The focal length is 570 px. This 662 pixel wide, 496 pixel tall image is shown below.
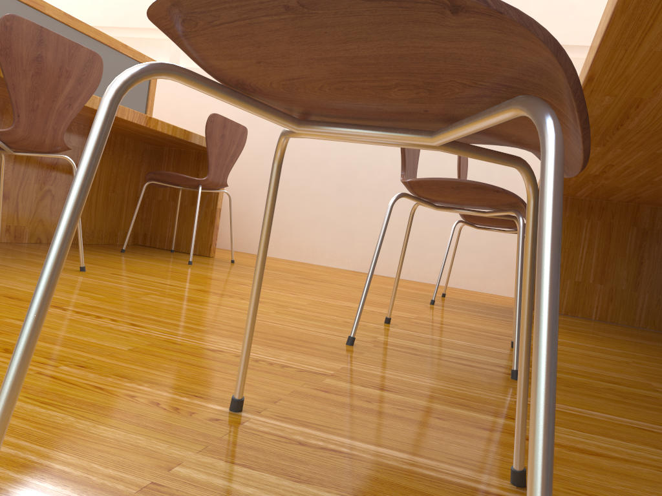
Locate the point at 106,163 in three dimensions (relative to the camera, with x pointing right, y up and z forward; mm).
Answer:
(-1115, 422, 2846)

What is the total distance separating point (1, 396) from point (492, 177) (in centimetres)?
325

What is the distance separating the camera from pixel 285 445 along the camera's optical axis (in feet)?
2.19

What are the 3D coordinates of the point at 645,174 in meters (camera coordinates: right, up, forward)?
(0.97, 0.23, 1.77)

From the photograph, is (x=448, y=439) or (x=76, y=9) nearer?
(x=448, y=439)

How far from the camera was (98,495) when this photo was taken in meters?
0.50

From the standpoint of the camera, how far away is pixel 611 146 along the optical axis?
56.5 inches

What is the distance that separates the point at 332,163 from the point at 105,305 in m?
2.48

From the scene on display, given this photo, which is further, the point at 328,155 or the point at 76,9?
the point at 76,9

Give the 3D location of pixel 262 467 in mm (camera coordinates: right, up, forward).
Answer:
(-72, -230, 599)

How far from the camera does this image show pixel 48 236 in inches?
101

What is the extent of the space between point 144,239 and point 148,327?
2121 mm

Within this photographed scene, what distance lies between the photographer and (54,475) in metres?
0.52

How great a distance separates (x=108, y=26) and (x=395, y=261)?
2726 millimetres

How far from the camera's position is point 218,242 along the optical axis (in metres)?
3.90

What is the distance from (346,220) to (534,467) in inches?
132

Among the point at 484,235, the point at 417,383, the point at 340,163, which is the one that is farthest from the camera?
the point at 340,163

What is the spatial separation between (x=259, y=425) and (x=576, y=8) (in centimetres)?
332

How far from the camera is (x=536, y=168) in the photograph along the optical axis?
329 cm

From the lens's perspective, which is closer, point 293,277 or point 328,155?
point 293,277

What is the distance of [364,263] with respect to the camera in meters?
3.59

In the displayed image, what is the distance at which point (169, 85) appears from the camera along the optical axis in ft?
13.2

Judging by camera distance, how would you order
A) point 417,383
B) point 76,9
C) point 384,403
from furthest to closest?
point 76,9 → point 417,383 → point 384,403
